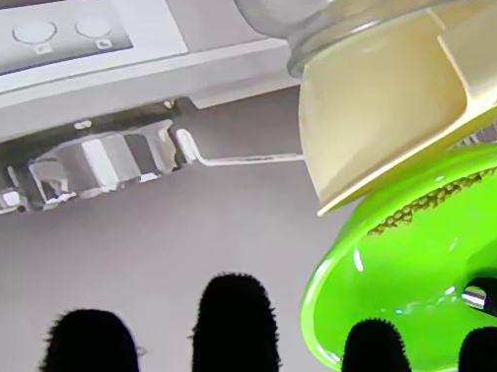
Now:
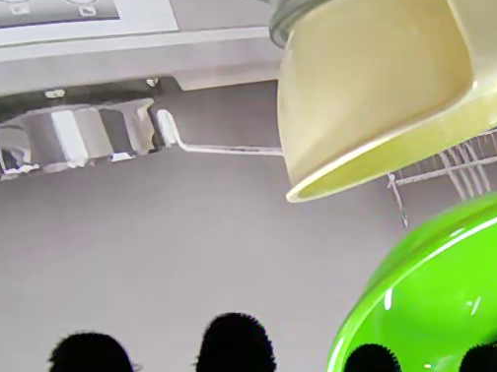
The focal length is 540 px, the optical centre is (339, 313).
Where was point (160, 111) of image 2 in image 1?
[179, 131]
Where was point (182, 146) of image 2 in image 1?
[202, 161]
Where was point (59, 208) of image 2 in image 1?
[97, 230]
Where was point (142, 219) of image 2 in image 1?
[172, 233]
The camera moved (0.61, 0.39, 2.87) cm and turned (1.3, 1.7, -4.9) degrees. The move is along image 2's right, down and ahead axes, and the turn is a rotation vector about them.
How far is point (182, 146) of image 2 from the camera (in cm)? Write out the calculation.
Match in image 1: (202, 161)
Lens distortion: small
Without the rotation = (202, 161) rotated by (-1.3, -1.7, 4.9) degrees = (199, 161)
Parallax in x = 199 - 182 = 17 px
Pixels from centre = 199 - 339 = -140 px
Depth = (focal length · move right - pixels from centre · move ahead) / parallax = (540 · 0.61 - (-140) · 2.87) / 17 = (329.4 - (-401.8)) / 17 = 731.2 / 17 = 43.0 cm
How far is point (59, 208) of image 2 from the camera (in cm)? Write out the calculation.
Match in image 1: (97, 230)
Lens distortion: small
Without the rotation = (97, 230) rotated by (-1.3, -1.7, 4.9) degrees = (86, 220)
Parallax in x = 86 - 59 = 27 px
Pixels from centre = 86 - 339 = -253 px
Depth = (focal length · move right - pixels from centre · move ahead) / parallax = (540 · 0.61 - (-253) · 2.87) / 27 = (329.4 - (-726.11)) / 27 = 1055.51 / 27 = 39.1 cm
